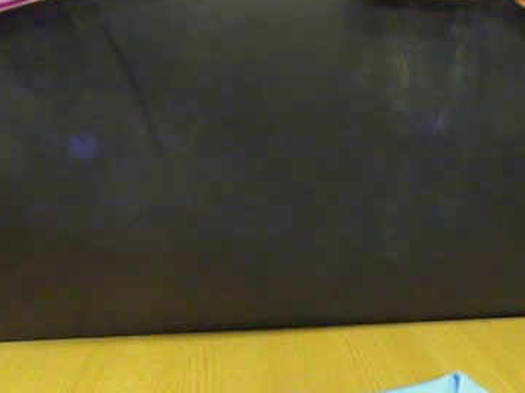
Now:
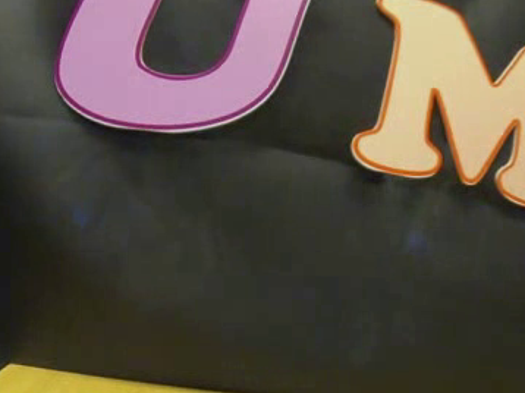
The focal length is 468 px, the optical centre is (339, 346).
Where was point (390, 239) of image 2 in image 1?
[422, 82]
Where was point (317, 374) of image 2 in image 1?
[341, 294]
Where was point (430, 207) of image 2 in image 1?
[473, 35]
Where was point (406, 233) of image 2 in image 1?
[445, 73]
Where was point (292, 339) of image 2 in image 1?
[295, 248]
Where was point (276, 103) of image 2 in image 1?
out of view
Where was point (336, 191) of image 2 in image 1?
[324, 20]
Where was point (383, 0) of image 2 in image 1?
out of view
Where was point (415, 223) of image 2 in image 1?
[456, 58]
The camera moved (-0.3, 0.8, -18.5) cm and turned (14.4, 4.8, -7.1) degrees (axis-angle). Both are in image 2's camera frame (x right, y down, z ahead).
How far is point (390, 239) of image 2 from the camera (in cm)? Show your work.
Match in image 1: (422, 82)
Lens distortion: too large to triangulate
Estimated depth: about 51.8 cm
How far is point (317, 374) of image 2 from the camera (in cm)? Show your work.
Match in image 1: (341, 294)
Lens distortion: too large to triangulate
Estimated depth: about 56.1 cm
